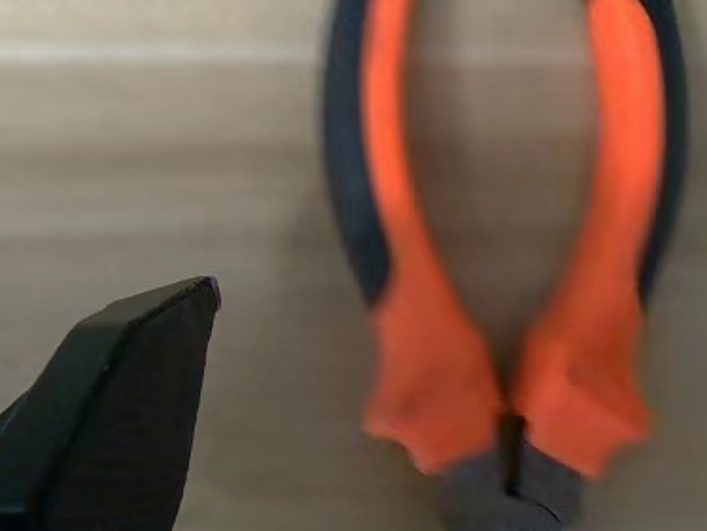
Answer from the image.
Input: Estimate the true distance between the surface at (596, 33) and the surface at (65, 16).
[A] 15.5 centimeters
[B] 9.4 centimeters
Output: B
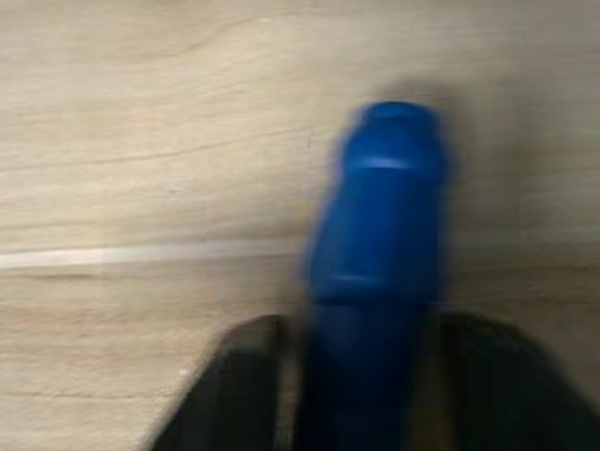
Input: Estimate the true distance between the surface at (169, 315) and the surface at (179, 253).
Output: 1.2 centimeters.
